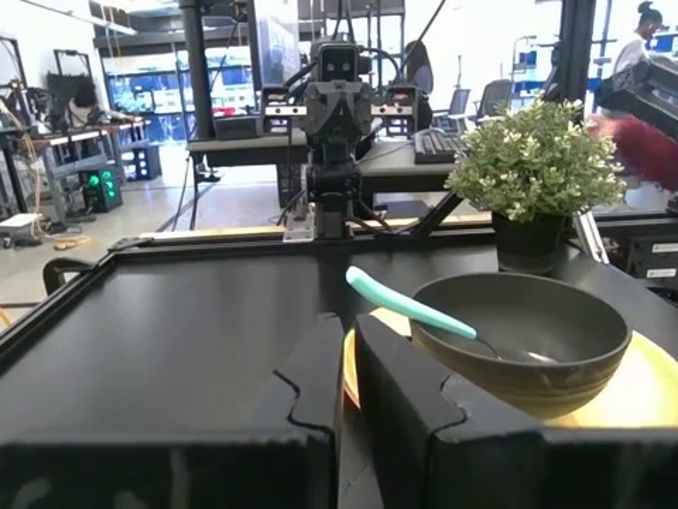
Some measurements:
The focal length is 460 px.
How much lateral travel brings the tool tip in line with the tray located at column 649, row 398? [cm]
Maybe 23.9 cm to the right.
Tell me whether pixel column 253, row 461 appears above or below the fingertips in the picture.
In the picture, pixel column 253, row 461 is below the fingertips.
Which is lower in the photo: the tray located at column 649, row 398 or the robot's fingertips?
The tray located at column 649, row 398 is lower in the photo.
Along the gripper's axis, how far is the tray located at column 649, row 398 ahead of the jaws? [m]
About 0.182 m along the axis.
